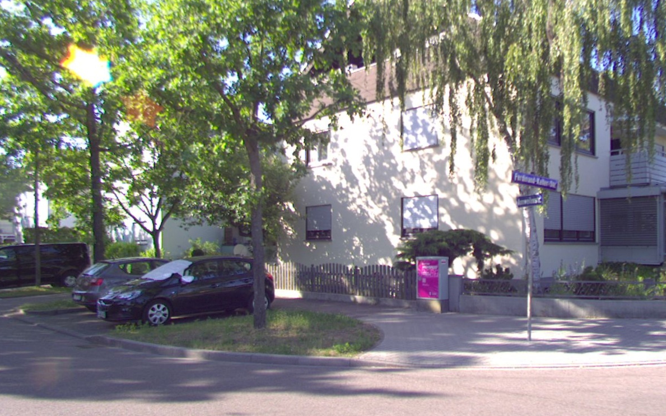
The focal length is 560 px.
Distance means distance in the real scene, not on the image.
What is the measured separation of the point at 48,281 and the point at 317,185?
12.4m

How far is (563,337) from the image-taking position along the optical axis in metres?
9.14

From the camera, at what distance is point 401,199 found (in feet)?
59.0

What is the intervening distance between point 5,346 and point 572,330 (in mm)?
10117

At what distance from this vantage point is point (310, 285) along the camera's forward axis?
18.3m

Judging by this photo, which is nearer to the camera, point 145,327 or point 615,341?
point 615,341

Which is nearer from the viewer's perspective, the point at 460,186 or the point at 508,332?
the point at 508,332

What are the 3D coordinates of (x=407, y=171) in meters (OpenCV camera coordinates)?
(2.41, -1.15, 17.78)

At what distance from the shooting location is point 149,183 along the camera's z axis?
28.6 m

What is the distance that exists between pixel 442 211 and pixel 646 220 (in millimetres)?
6405

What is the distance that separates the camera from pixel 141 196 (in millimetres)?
27814

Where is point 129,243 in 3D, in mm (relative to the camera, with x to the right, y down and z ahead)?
(-11902, 2106, 34887)

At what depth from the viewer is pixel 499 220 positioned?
15.0m

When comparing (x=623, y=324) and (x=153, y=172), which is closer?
(x=623, y=324)

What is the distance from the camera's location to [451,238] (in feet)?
43.8

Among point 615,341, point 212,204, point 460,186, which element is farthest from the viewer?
point 212,204

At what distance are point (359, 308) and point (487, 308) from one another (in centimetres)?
364

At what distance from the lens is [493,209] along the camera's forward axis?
1519 cm

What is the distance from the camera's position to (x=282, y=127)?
10312mm

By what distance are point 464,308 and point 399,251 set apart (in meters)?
2.75

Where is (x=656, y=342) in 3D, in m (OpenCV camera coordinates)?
(5.23, 2.12, 8.41)

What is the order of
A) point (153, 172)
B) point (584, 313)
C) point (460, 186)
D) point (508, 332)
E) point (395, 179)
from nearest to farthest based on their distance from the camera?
point (508, 332), point (584, 313), point (460, 186), point (395, 179), point (153, 172)

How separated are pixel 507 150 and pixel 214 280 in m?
7.42
